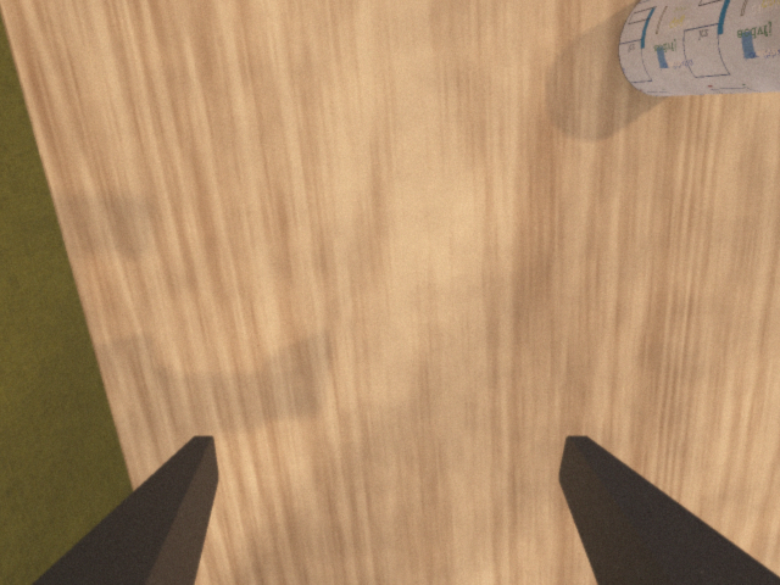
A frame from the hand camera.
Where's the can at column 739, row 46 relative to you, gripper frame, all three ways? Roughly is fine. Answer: Right by 14 centimeters; up by 10 centimeters; forward by 11 centimeters
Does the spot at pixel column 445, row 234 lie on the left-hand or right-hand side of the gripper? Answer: Right
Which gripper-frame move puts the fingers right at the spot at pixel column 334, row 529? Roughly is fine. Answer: Left by 2 centimeters; down by 20 centimeters; forward by 15 centimeters
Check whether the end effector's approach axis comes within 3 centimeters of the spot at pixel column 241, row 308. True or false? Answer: False
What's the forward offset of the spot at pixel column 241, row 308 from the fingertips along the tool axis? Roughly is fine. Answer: 17 centimeters
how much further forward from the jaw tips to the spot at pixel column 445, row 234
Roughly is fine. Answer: 18 centimeters
